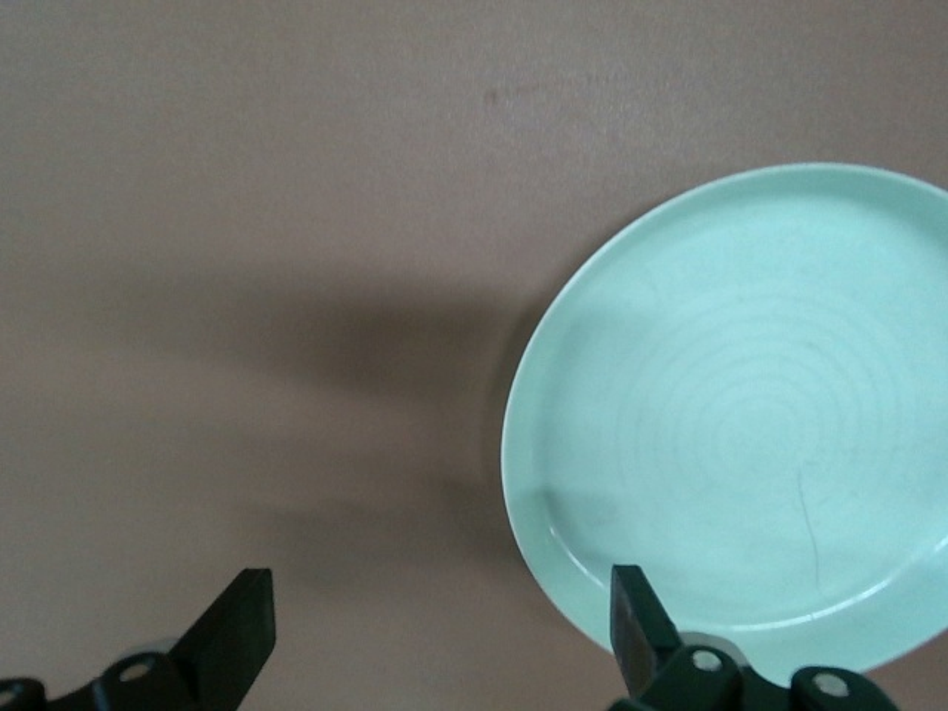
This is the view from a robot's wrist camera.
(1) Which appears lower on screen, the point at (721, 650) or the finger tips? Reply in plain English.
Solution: In the picture, the point at (721, 650) appears lower than the finger tips.
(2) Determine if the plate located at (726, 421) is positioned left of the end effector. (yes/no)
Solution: no
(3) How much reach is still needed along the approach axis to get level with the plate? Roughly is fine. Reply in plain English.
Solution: About 0.04 m along the axis.
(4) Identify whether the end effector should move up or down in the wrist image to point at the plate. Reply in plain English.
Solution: Direction: up.
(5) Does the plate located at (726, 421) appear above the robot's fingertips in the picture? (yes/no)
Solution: Yes.
